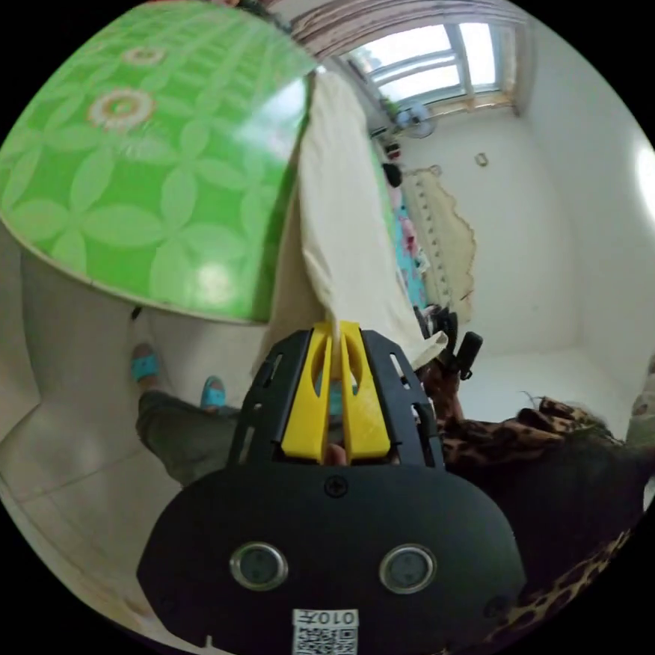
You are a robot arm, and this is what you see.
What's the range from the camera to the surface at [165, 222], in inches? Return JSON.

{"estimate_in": 5.1}

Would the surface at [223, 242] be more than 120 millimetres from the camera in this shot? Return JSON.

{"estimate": true}

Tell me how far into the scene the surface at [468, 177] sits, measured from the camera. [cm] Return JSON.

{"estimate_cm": 239.7}

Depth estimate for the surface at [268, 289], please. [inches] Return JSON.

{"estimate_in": 8.6}

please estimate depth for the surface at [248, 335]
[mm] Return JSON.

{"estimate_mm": 1303}

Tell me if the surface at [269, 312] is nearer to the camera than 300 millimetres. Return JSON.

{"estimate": true}

